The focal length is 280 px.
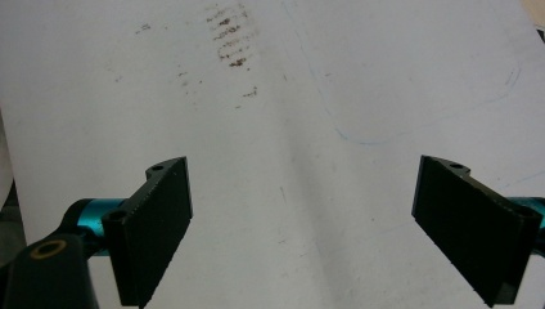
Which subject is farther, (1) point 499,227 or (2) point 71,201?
(2) point 71,201

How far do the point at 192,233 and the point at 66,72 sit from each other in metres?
0.21

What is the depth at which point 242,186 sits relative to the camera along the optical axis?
249mm

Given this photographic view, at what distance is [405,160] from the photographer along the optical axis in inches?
9.55

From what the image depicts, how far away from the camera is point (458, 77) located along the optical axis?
0.821ft

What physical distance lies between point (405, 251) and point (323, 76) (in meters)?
0.17

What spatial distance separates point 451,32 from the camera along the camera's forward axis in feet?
0.84

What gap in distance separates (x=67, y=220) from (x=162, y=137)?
197mm

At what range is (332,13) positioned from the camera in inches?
10.54

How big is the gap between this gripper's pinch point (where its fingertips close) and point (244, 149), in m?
0.14

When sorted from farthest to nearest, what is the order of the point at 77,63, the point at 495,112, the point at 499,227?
the point at 77,63 → the point at 495,112 → the point at 499,227

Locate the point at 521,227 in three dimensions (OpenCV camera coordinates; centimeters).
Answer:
(5.7, 1.7, 6.3)

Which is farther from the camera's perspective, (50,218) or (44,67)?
(44,67)

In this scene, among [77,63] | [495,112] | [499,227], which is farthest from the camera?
[77,63]

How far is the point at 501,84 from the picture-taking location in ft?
0.81

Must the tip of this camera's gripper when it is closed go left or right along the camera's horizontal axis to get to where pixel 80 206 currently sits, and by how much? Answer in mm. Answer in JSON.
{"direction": "left", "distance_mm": 61}

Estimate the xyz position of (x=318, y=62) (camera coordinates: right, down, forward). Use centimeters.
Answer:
(4.3, -8.6, 26.1)

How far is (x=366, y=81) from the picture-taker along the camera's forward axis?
0.26m

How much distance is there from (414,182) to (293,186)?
104 mm

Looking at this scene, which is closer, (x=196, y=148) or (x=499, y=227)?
(x=499, y=227)

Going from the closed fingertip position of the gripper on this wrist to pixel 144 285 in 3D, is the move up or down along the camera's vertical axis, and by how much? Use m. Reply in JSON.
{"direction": "down", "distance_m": 0.027}

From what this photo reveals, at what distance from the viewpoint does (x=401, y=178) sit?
241 millimetres

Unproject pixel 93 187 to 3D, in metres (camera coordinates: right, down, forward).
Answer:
(-0.166, 0.031, 0.258)

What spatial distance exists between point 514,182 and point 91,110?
0.39 meters

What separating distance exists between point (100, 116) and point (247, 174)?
0.15 m

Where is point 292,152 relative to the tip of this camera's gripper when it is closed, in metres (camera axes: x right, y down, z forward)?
(0.009, -0.008, 0.138)

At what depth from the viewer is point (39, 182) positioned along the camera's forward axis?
0.26m
